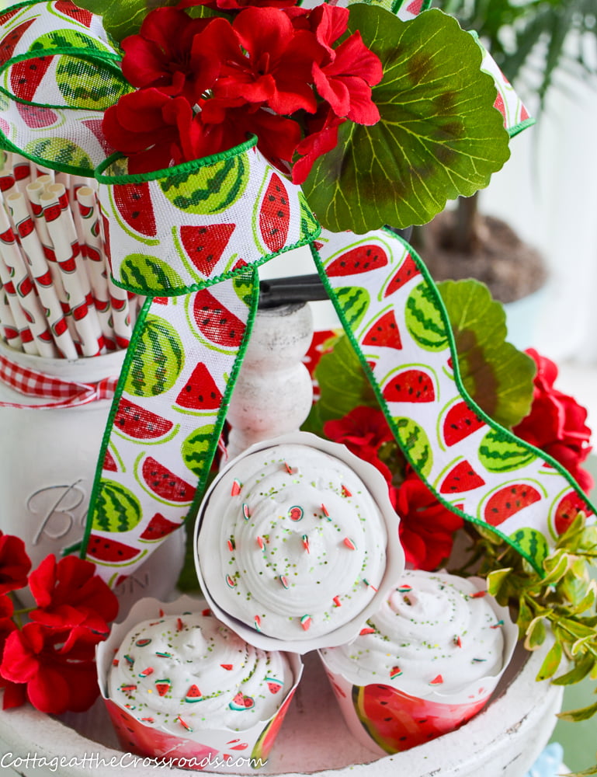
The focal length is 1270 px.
What distance is the paper cupcake wrapper located at (x=383, y=586) from the camera at?
45 centimetres

How wide is the cupcake located at (x=296, y=544) from the gripper's point of view?
7 centimetres

Any idea how wide the paper cupcake wrapper located at (x=383, y=586) is?
7 centimetres

